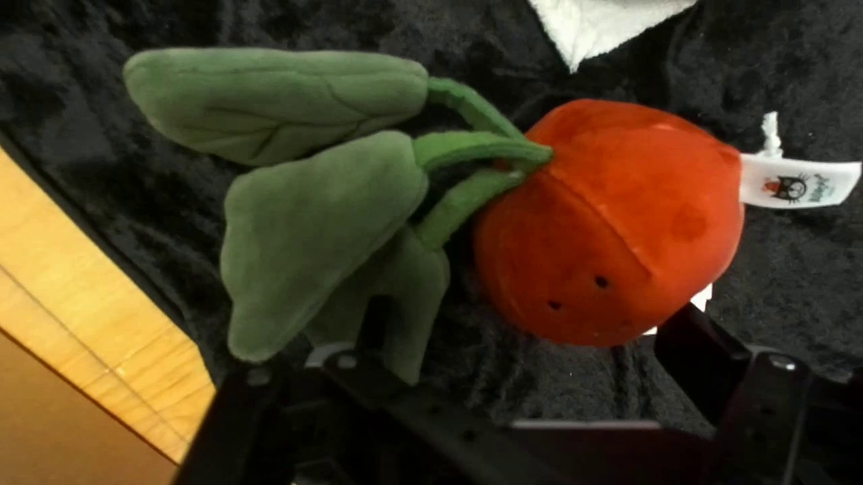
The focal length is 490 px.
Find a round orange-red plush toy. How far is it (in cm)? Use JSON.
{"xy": [613, 222], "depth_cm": 13.0}
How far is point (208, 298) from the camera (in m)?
0.191
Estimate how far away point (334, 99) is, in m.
0.142
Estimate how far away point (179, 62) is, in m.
0.130
